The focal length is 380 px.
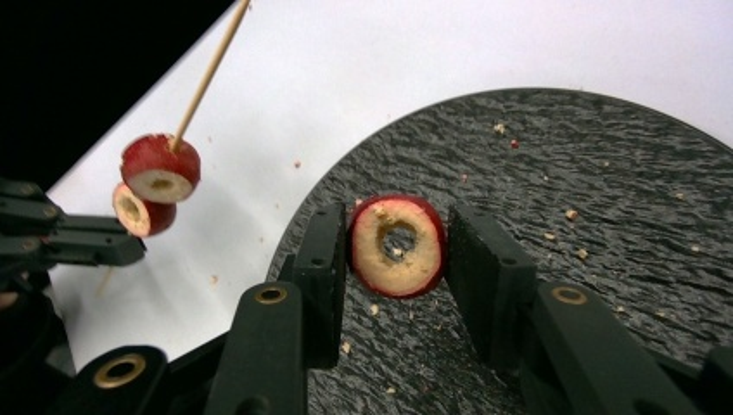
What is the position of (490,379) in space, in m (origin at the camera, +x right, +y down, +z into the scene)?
(0.048, 0.065, 0.143)

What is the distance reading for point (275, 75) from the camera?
31.8 centimetres

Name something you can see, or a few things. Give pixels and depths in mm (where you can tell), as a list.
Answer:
- plate (605, 189): 150 mm
- red fruit ring (398, 248)

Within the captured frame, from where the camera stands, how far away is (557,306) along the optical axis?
63 mm

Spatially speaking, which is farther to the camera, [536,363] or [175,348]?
[175,348]

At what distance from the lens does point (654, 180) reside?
0.465 feet

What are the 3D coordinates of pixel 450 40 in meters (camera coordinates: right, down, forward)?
(0.057, -0.111, 0.247)

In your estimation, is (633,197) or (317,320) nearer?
(317,320)

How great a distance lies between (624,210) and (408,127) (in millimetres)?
105

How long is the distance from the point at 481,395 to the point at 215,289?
16.9 cm

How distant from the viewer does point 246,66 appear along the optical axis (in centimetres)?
34.6

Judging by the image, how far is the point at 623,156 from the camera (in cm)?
15.0

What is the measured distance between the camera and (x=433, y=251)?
0.274 ft

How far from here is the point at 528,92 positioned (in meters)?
0.177

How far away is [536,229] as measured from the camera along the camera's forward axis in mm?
159

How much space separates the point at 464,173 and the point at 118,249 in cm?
18.3

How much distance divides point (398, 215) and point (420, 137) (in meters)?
0.119

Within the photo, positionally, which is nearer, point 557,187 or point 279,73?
point 557,187
